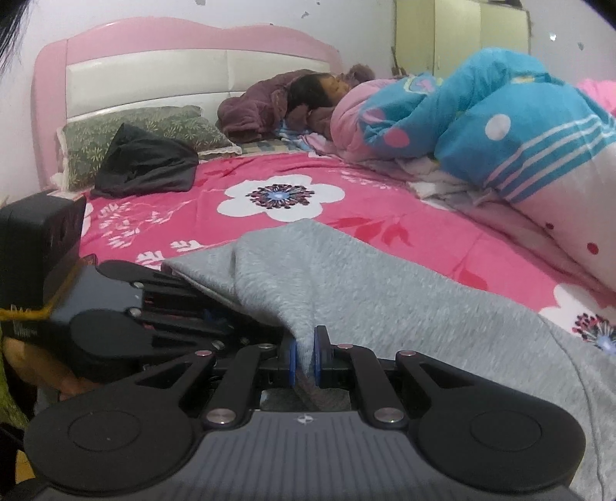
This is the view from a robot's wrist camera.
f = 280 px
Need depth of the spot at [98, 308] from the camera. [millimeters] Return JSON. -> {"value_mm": 132}
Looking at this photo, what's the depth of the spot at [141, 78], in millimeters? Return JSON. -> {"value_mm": 722}
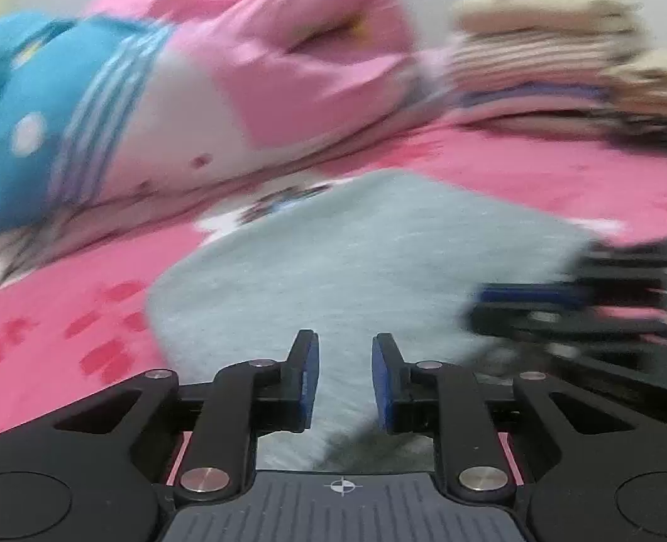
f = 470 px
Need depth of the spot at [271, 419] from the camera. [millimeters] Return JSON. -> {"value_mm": 99}
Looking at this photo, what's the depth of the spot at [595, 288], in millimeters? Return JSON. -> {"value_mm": 208}
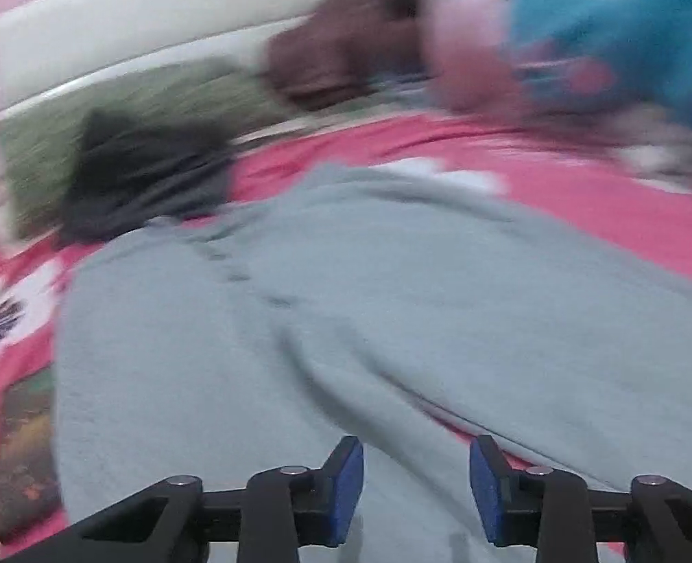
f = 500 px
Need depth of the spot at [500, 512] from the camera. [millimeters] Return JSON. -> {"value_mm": 84}
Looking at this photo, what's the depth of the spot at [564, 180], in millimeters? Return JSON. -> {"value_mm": 493}
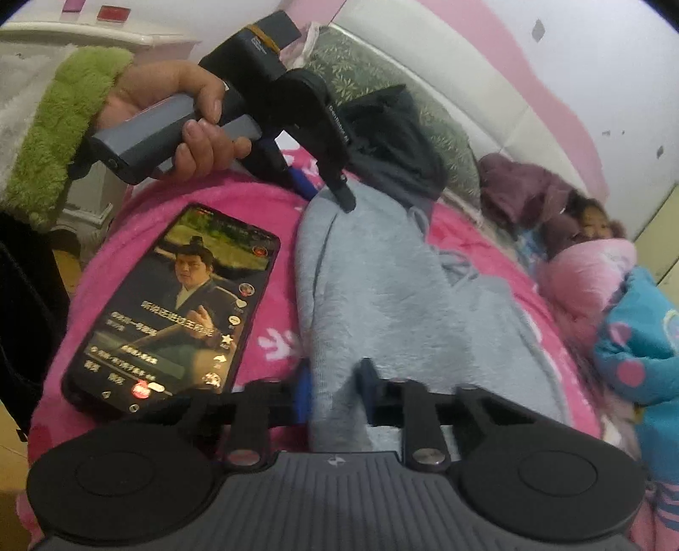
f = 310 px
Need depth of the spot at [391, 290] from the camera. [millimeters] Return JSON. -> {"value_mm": 216}
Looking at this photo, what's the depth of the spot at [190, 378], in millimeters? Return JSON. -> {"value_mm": 124}
